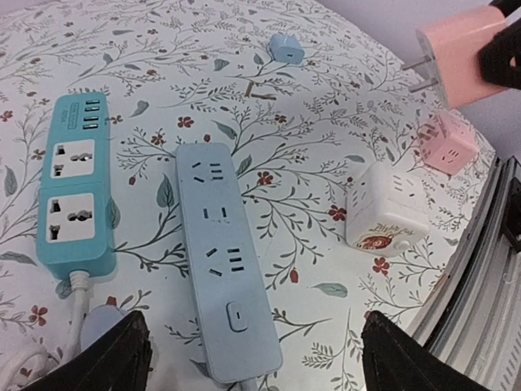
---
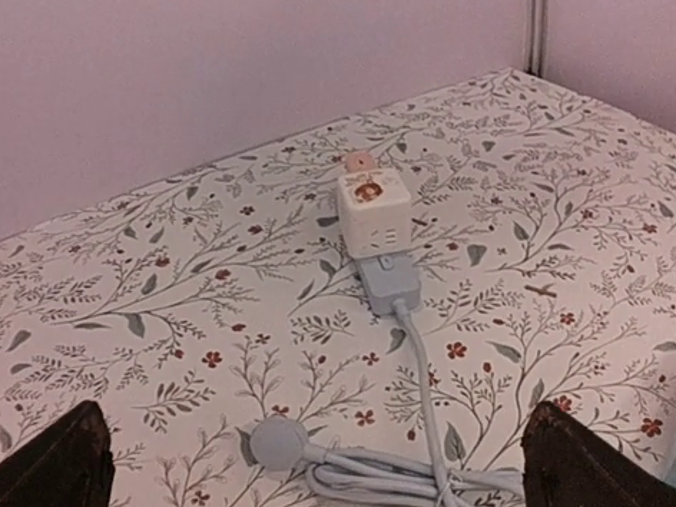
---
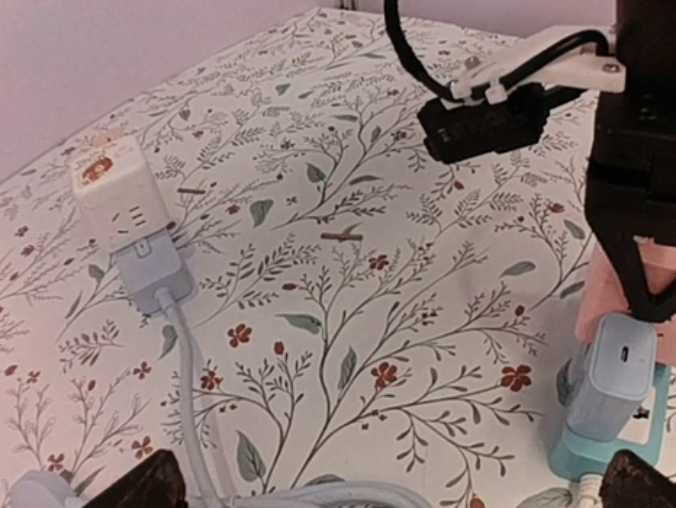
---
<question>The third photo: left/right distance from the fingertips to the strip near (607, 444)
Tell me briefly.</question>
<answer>9.8 centimeters right, approximately.</answer>
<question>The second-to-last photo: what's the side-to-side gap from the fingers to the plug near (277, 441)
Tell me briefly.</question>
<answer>Something like 2.5 centimeters left.</answer>
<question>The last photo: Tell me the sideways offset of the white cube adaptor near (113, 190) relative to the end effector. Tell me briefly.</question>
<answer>18.5 centimeters left, roughly.</answer>
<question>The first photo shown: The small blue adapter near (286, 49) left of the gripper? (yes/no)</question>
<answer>no</answer>
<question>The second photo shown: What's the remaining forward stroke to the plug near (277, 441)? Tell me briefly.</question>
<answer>Looks like 12.6 centimeters.</answer>
